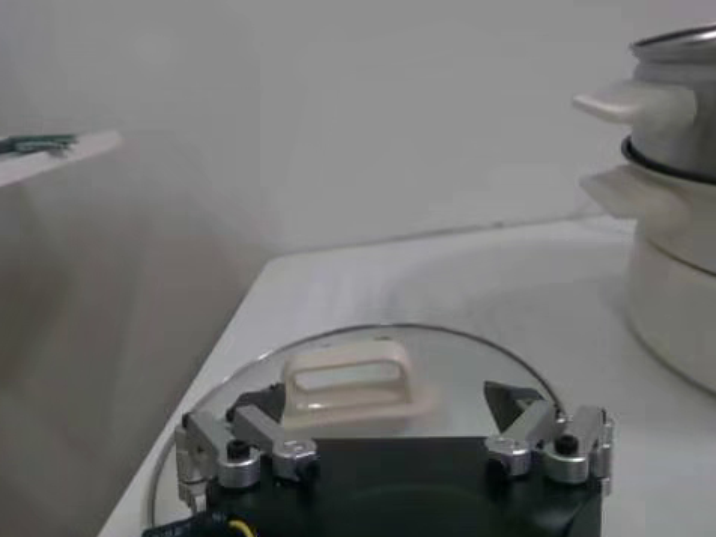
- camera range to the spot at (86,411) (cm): 84
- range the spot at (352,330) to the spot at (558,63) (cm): 40
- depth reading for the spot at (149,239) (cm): 71
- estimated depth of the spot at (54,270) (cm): 74
